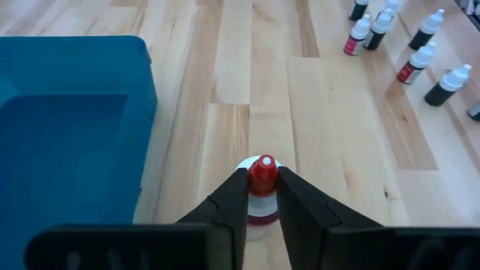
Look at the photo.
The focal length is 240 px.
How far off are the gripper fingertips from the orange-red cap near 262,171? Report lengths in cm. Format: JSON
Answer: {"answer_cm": 1.0}
